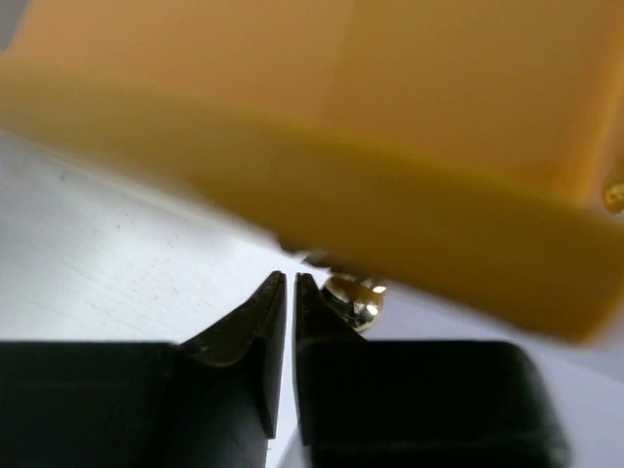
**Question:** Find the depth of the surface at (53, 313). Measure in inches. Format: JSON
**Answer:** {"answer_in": 7.6}

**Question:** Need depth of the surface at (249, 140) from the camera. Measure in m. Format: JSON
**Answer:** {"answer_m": 0.085}

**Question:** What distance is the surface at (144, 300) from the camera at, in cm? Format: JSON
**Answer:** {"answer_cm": 24.9}

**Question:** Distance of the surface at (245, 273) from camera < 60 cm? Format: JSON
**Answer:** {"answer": true}

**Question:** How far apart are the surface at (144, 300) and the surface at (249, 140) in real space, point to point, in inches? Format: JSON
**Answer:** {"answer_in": 7.8}

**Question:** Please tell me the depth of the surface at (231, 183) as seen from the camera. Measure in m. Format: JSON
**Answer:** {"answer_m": 0.087}

